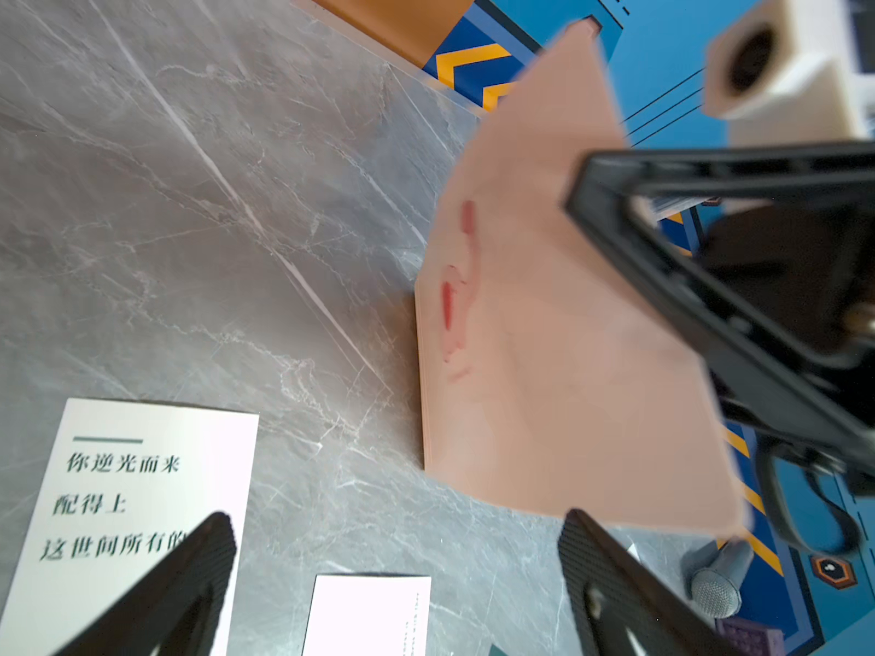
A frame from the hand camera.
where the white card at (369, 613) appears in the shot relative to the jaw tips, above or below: below
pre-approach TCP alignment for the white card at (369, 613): left: 0.020 meters, down: 0.180 meters
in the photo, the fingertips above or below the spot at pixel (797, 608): above
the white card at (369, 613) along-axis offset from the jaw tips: 0.072 meters
